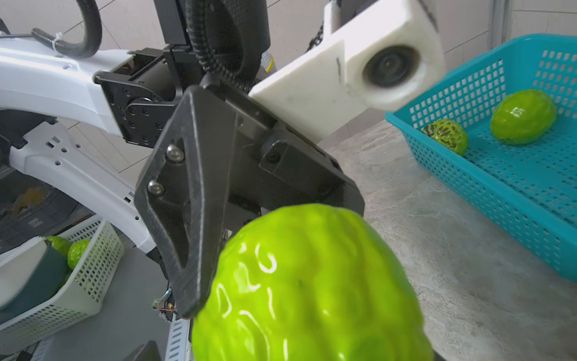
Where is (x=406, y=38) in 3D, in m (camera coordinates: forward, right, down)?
(0.099, 0.041, -0.046)

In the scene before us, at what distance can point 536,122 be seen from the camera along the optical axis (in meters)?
0.407

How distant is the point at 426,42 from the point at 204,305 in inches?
4.38

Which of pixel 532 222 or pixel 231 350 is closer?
pixel 231 350

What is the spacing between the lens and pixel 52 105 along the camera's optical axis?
0.242m

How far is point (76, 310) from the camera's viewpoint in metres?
0.528

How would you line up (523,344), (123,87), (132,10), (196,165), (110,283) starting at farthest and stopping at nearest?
(110,283) > (132,10) > (523,344) > (123,87) > (196,165)

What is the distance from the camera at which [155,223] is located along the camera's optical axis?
12.3 cm

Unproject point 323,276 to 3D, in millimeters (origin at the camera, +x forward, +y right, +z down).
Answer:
(66, 8, 23)

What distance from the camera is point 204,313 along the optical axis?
0.255ft

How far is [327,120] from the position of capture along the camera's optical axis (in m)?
0.154

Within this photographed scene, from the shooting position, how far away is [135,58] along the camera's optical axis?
23.8 centimetres

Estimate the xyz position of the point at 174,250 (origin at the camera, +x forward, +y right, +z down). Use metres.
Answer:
(0.108, -0.048, 0.027)

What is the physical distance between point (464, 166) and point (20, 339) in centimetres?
89.2

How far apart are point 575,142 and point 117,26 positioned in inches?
32.23

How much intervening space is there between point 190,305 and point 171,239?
0.129 feet

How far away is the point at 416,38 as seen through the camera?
99mm

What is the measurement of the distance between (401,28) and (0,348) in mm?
911

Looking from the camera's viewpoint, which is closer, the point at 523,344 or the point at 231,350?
the point at 231,350

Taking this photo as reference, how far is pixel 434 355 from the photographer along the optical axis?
0.080 metres

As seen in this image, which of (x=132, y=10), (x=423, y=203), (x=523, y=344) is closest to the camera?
(x=523, y=344)

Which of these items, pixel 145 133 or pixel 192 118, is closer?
pixel 192 118

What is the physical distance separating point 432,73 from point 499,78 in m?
0.513
